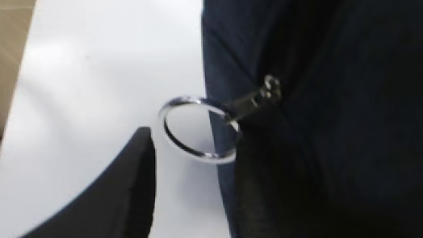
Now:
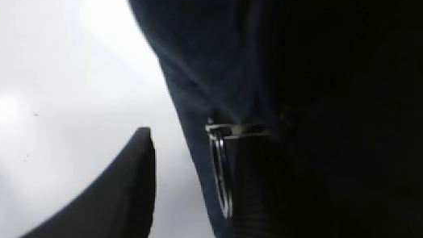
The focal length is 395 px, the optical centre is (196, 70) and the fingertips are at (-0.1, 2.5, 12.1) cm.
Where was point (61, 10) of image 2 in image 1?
out of view
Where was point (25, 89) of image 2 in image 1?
[77, 34]
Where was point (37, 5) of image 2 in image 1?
out of view
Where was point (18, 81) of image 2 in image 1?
[70, 28]
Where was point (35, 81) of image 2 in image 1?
[86, 28]
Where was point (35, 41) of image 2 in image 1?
out of view
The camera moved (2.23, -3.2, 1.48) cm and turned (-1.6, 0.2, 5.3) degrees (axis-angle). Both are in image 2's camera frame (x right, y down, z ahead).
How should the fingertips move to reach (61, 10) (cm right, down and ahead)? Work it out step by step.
Match in image 1: out of view, so can't triangulate
Depth by eye ≈ 25.7 cm
Right of the camera = (x - centre x) × depth / focal length = (61 - 196) × 25.7 / 395 = -8.8 cm
Down from the camera = (y - centre y) × depth / focal length = (10 - 70) × 25.7 / 395 = -3.9 cm
From the fingertips = (right, down, depth) - fingertips = (-8.8, -3.9, 25.7) - (-0.1, 2.5, 12.1) = (-8.7, -6.4, 13.6) cm
Between the fingers? no
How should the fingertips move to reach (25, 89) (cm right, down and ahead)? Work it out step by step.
Match in image 1: (77, 34)
Lens distortion: small
With the camera's turn undone = (77, 34) rotated by (1.6, -0.2, -5.3) degrees = (72, 34)
Parallax in y = 34 - 89 = -55 px
Pixels from centre = 34 - 70 = -36 px
Depth = (focal length × move down - pixels from centre × move ahead) / parallax = (395 × (-3.2) - (-36) × 1.48) / (-55) = (-1264 - (-53.28)) / (-55) = -1210.72 / (-55) = 22.0 cm
Right of the camera = (x - centre x) × depth / focal length = (25 - 196) × 22.0 / 395 = -9.5 cm
Down from the camera = (y - centre y) × depth / focal length = (89 - 70) × 22.0 / 395 = 1.1 cm
From the fingertips = (right, down, depth) - fingertips = (-9.5, 1.1, 22.0) - (-0.1, 2.5, 12.1) = (-9.4, -1.4, 9.9) cm
Between the fingers? no
